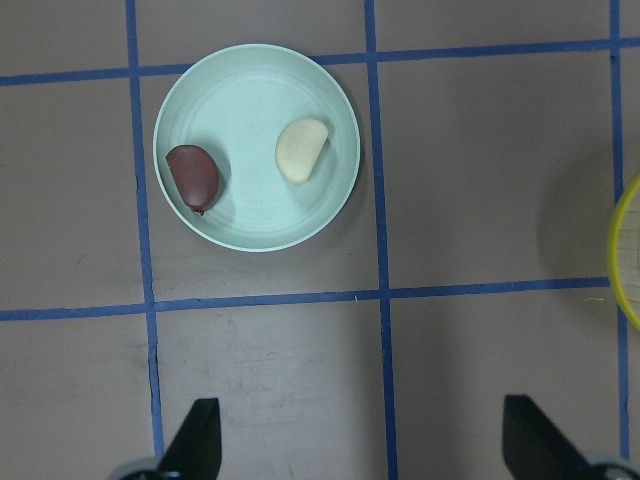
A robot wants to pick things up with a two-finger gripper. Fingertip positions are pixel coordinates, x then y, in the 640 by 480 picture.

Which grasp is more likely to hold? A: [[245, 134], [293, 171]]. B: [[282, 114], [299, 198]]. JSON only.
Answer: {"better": "B", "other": "finger_hits_object"}

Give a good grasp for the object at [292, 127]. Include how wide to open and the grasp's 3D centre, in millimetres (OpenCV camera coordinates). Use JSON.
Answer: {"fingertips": [[269, 137], [327, 163]], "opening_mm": 64, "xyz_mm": [-26, -89, 463]}

